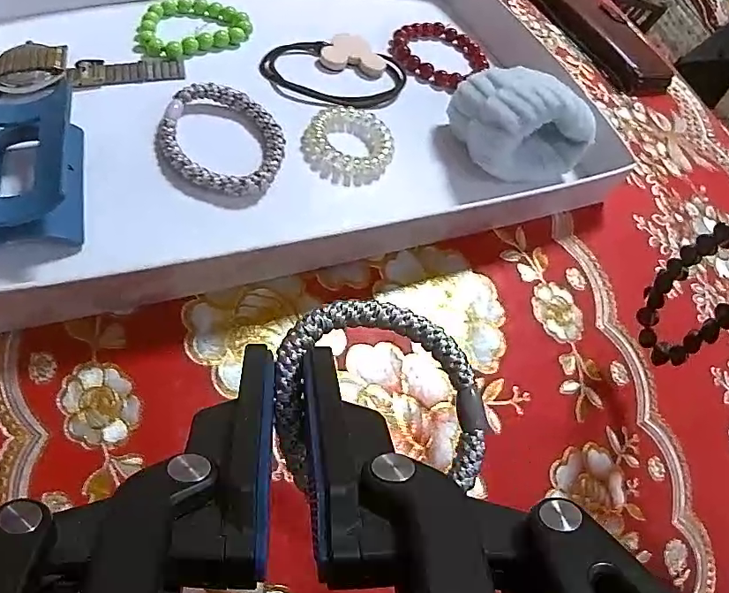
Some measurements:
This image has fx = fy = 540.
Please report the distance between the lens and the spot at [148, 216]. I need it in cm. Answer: 20.1
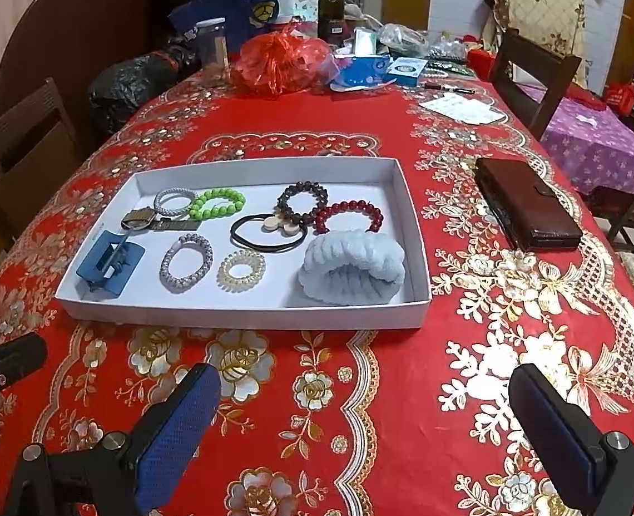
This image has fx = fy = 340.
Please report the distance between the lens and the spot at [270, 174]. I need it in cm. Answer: 39.7
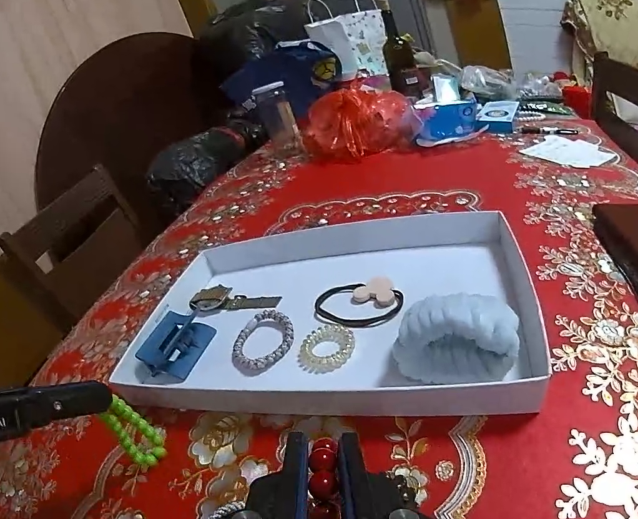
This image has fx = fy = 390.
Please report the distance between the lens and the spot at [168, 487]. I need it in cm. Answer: 21.6
